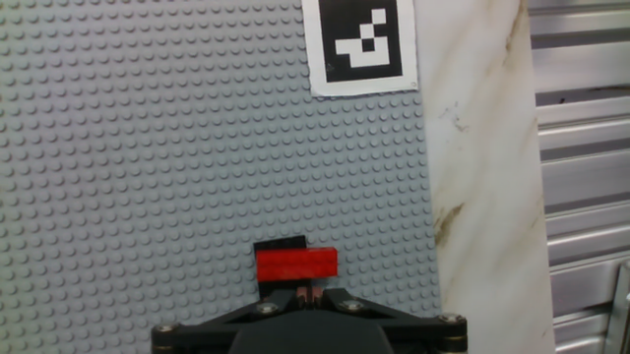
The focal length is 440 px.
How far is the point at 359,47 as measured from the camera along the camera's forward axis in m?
0.278

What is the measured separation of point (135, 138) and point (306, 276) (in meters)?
0.128

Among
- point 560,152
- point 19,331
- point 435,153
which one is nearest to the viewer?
point 19,331

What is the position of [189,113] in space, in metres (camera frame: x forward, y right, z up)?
(0.259, -0.075, 0.035)

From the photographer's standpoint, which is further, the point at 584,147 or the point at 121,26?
the point at 584,147

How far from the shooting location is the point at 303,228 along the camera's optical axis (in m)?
0.279

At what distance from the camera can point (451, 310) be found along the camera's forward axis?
0.307 metres

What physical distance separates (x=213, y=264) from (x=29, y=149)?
0.118m

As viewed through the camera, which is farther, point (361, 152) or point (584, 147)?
point (584, 147)

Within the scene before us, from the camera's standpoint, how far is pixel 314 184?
0.278m

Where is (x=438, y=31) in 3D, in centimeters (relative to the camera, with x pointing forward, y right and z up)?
(29.2, 7.9, 9.3)

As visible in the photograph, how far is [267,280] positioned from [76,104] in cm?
14.6

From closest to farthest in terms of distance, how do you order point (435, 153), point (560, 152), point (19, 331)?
point (19, 331) < point (435, 153) < point (560, 152)

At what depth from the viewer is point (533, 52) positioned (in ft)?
1.019

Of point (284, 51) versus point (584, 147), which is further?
point (584, 147)

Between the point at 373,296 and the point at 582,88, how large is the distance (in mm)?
211

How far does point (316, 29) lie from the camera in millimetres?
271

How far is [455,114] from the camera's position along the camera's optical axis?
0.298 metres

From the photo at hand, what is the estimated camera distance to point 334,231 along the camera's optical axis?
0.928 feet

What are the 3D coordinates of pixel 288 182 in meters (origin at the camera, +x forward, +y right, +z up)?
(0.275, -0.018, -0.006)

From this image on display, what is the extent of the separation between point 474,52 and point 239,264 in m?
0.206

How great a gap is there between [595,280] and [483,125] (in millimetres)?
151

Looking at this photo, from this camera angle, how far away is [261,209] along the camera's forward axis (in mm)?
272
